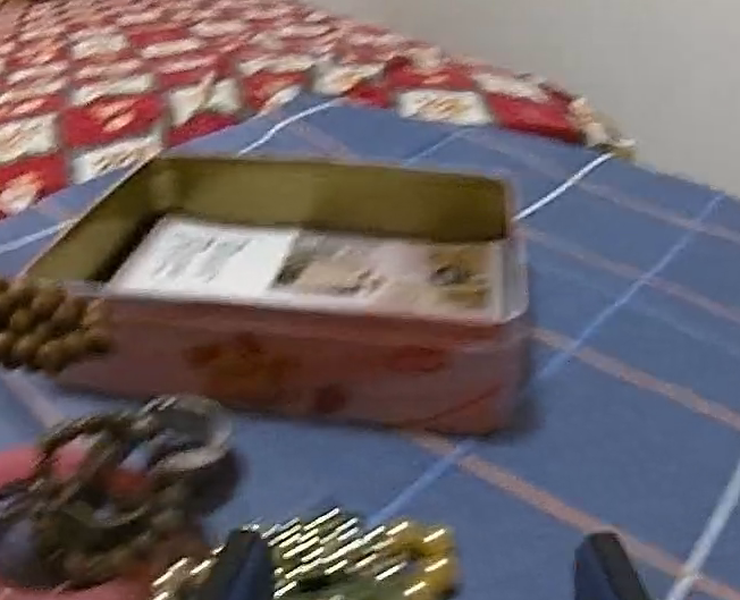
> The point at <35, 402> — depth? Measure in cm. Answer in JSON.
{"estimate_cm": 26.3}
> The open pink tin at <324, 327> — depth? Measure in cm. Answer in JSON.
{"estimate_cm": 24.1}
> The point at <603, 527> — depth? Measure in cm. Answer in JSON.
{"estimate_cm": 21.4}
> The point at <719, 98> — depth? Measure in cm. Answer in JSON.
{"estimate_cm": 139.6}
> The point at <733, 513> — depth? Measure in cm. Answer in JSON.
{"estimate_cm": 21.6}
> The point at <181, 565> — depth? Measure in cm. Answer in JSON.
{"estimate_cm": 18.3}
